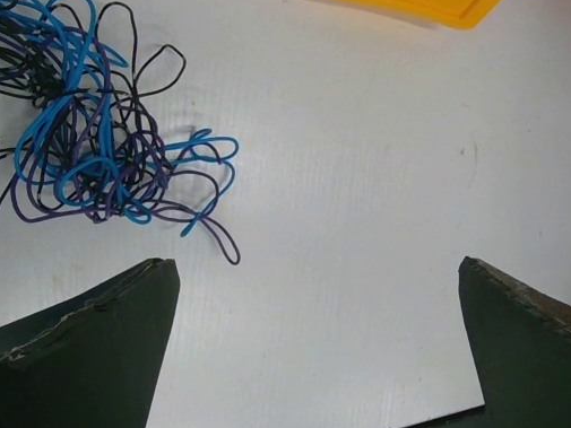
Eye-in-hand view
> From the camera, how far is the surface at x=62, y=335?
0.090 metres.
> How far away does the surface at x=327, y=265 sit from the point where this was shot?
0.334 metres.
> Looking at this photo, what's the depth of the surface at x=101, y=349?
0.103 metres.
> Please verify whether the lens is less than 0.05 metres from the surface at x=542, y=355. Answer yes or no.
No.
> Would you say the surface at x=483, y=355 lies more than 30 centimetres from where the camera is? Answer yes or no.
No.
